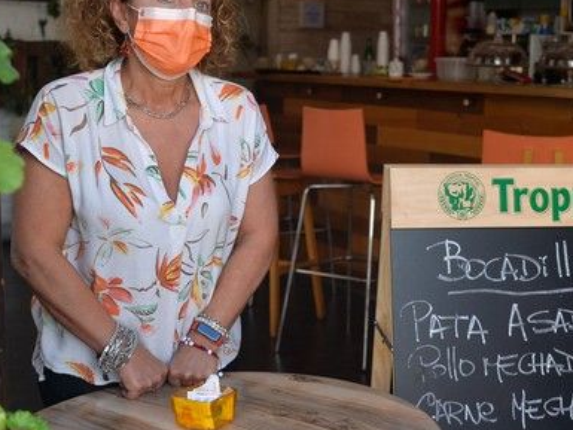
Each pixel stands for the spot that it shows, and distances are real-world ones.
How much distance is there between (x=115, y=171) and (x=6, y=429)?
2.52ft

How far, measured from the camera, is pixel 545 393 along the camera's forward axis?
7.31ft

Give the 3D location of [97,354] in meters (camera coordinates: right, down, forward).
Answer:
(-0.34, 0.26, 1.98)

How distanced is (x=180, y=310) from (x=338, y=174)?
308 cm

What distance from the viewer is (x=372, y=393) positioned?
70.7 inches

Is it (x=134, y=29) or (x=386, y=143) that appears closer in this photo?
(x=134, y=29)

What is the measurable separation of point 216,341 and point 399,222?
523mm

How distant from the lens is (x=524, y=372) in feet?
7.33

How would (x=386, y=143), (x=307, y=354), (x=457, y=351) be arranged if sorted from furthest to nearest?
1. (x=386, y=143)
2. (x=307, y=354)
3. (x=457, y=351)

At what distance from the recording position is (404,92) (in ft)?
19.3

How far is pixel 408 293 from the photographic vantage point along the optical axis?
7.30ft

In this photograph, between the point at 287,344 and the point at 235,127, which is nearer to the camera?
the point at 235,127

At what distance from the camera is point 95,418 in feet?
5.59

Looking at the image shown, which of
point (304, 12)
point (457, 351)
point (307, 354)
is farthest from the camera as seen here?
point (304, 12)

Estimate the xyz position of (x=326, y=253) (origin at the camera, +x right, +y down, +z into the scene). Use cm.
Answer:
(25, 24, 664)

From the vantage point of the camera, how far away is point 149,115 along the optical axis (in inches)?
79.5

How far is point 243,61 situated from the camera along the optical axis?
859 centimetres

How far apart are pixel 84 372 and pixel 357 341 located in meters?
2.97

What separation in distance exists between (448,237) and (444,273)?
0.08m

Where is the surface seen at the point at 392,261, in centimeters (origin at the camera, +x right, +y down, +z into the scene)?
(22, 10, 222)

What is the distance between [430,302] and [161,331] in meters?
0.58

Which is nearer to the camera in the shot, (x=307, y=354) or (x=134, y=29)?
(x=134, y=29)

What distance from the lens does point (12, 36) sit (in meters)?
7.71
